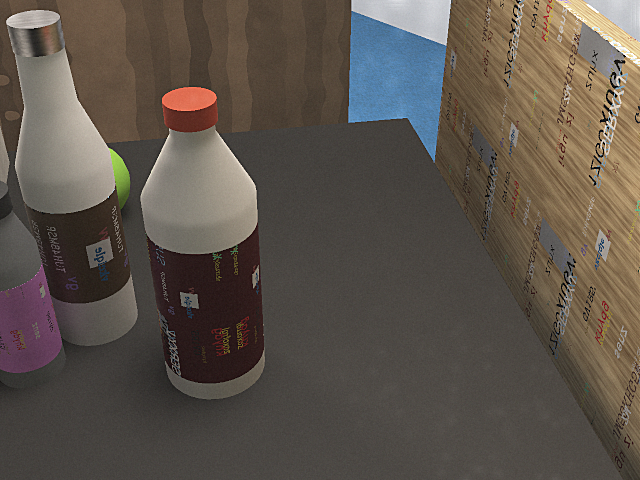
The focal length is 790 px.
### Is the separation between the bottle seen at (204, 253) and the camera under 30 centimetres? Answer yes or no.
No.

### How far does the bottle seen at (204, 253) sit from point (293, 124)? Report lengths in centimetres. Leave out the unit.
78.4

### Camera-to-point (293, 124) range? Report lengths in centimetres. Leave out the unit.
122.0

### How far off is point (384, 2) from point (188, 325)? Report lengths in centimetres. Leave out the unit.
337.2

### Check which of point (384, 2) and point (188, 325) is farther from the camera.
point (384, 2)

### Identify the one closer to the camera: point (48, 479) or point (368, 45).
point (48, 479)

### I want to know how far point (27, 173) is from the camera. Report lengths in centimetres. Leave out the unit.
49.2

